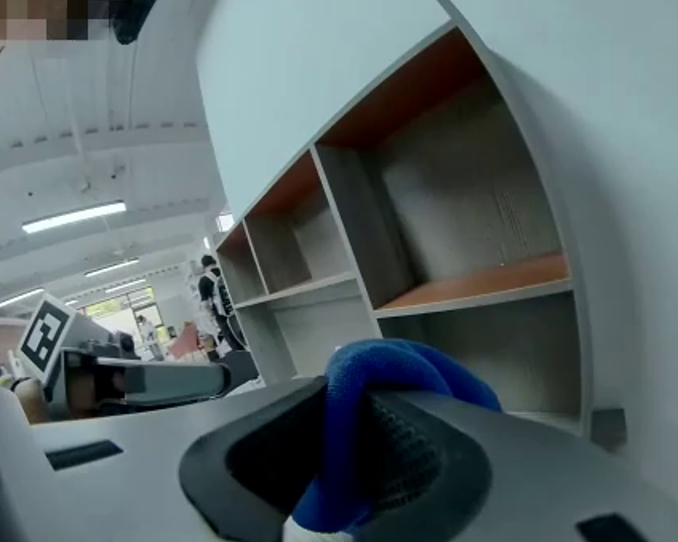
Please identify which of the blue cloth at (341, 429) and the spot at pixel (438, 75) is nearest the camera. The blue cloth at (341, 429).
If I'm looking through this camera, how far away is the spot at pixel (464, 138) in centimeters? 30.3 centimeters.
Tell me the distance from the viewpoint to the spot at pixel (163, 88). I need it in centimeters. 144.1 centimeters.
Going by depth from the camera, is the spot at pixel (373, 224) the nearer one relative to the spot at pixel (189, 99)? Yes.
